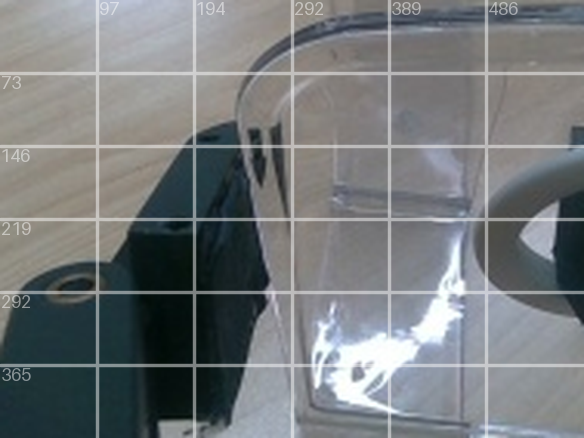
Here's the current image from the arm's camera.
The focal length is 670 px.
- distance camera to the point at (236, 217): 9.1 centimetres
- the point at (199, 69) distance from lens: 26.9 centimetres
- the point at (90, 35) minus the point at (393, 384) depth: 9.1 centimetres
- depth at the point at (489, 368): 19.3 centimetres
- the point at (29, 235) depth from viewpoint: 23.3 centimetres
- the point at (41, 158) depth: 25.0 centimetres
